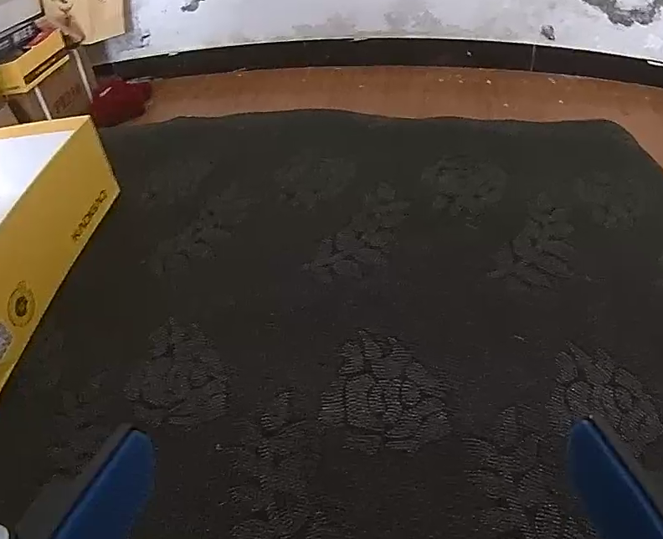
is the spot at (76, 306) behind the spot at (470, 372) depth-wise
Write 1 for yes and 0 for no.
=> 1
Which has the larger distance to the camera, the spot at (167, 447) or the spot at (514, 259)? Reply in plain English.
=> Comparing the spot at (514, 259) and the spot at (167, 447), the more distant object is the spot at (514, 259).
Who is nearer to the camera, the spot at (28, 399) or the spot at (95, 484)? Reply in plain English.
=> Between the spot at (95, 484) and the spot at (28, 399), the nearer to the camera turns out to be the spot at (95, 484).
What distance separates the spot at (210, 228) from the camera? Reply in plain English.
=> From the lens, the spot at (210, 228) is about 20 inches away.
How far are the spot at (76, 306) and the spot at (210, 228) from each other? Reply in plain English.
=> Between the spot at (76, 306) and the spot at (210, 228), the distance is 6 inches.
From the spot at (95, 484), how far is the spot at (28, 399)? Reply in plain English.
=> distance from the spot at (95, 484) to the spot at (28, 399) is roughly 15 inches
